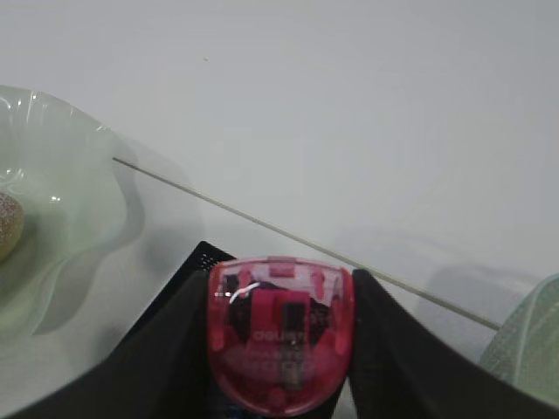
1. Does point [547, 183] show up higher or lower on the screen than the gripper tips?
higher
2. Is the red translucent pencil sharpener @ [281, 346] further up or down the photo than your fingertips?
down
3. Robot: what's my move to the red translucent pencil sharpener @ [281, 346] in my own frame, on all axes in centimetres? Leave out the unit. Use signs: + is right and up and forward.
+0.1, -0.4, -2.1
